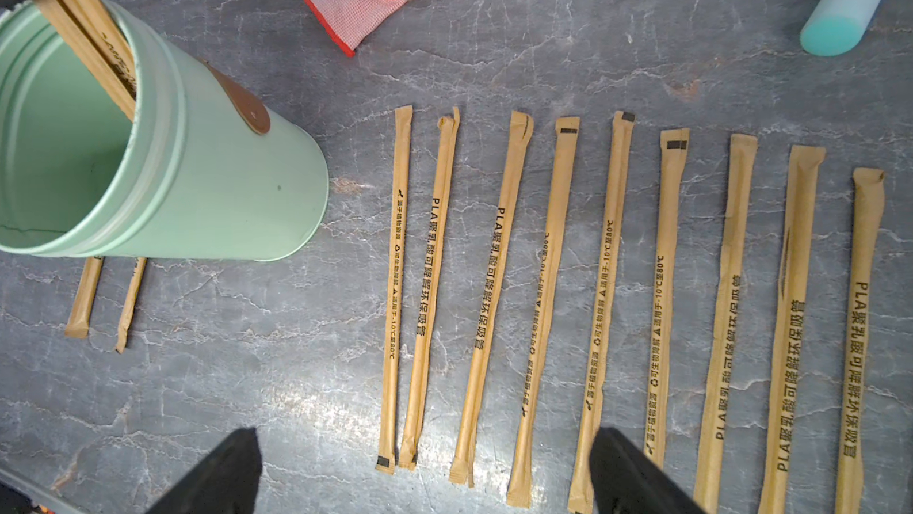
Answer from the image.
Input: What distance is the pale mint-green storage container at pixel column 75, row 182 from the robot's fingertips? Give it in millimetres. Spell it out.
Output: Two hundred nineteen millimetres
